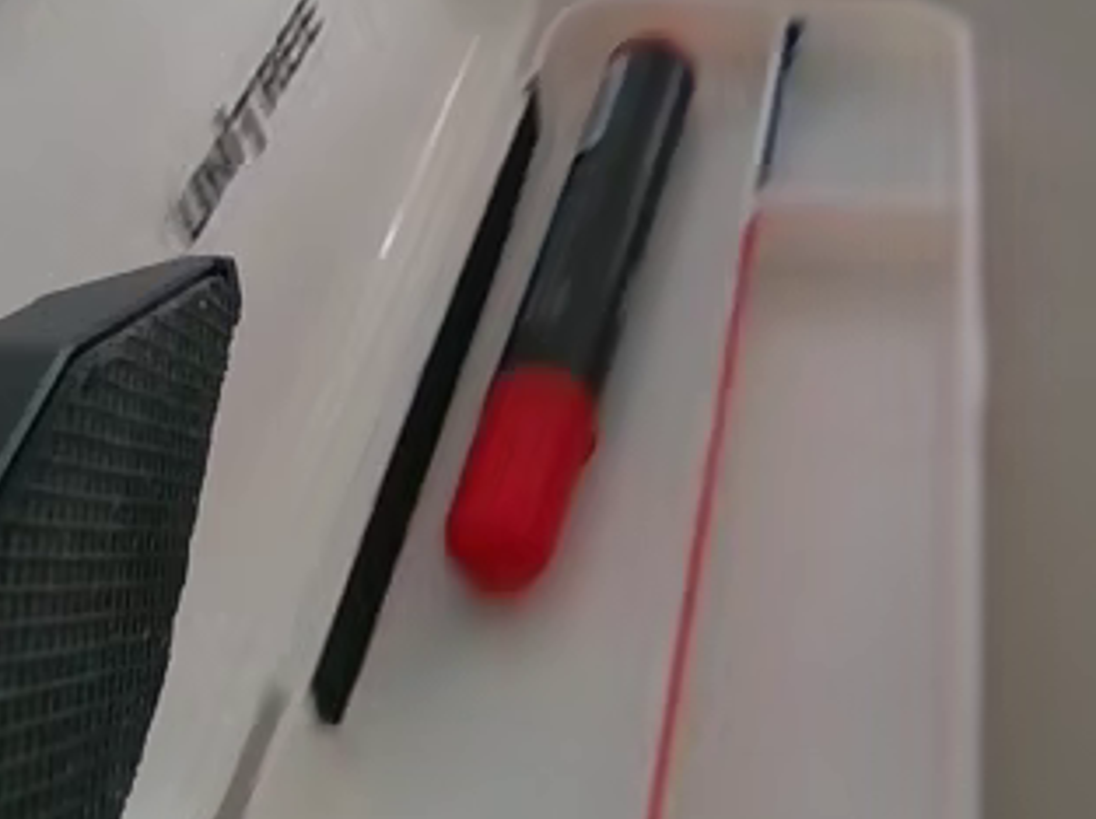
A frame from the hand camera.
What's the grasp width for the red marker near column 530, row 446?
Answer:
16 millimeters.
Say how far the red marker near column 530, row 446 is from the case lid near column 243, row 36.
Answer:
73 millimeters.
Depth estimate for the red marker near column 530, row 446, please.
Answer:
203 millimeters.
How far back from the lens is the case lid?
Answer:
200 millimeters.
